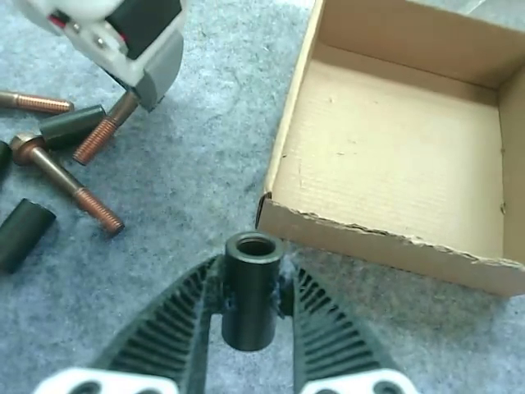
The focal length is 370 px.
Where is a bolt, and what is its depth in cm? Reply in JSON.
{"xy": [28, 147], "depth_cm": 19.7}
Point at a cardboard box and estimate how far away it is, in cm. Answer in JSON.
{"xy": [396, 170], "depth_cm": 23.3}
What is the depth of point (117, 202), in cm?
20.5
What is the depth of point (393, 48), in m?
0.26
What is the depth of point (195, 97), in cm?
23.8
